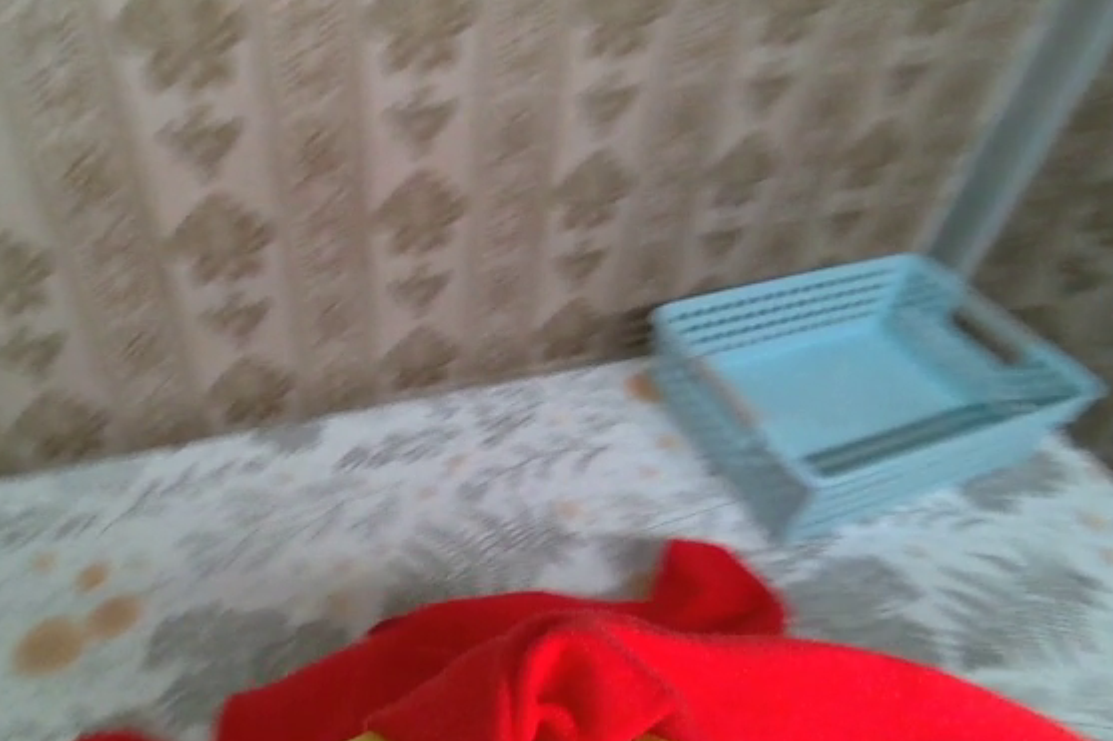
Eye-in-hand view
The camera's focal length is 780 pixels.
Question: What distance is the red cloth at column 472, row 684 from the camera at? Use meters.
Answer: 0.081 meters

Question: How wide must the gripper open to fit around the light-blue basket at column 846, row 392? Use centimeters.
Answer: 29.7 centimeters

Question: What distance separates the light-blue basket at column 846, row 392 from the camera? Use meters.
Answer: 0.703 meters

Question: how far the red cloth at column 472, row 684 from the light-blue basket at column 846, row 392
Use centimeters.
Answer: 70.7 centimeters

